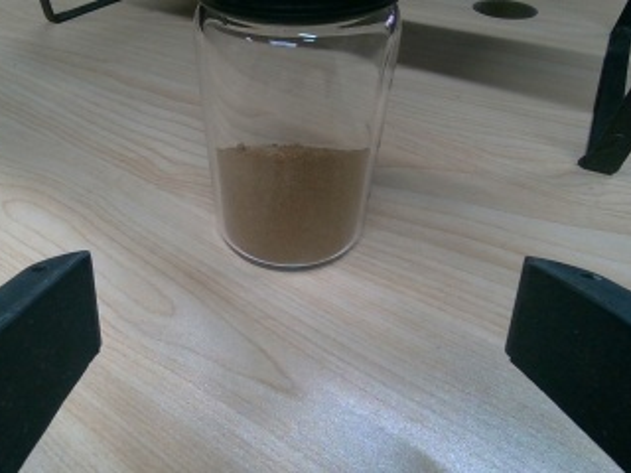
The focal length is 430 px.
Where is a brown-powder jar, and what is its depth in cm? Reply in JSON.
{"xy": [296, 148], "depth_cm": 10.1}
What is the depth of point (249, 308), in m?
0.120
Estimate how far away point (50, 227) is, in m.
0.147
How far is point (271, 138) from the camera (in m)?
0.100
